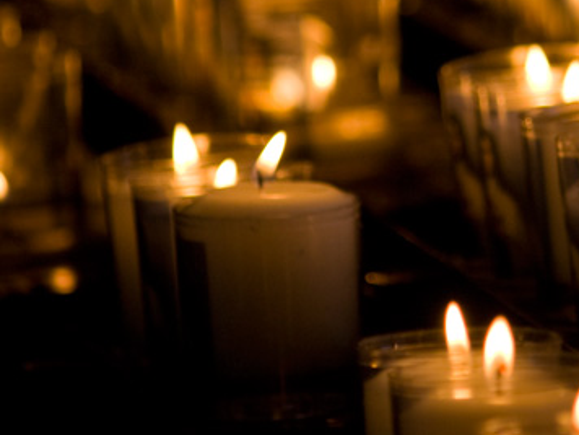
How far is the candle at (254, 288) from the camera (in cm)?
224.1
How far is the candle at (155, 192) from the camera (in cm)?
230.4
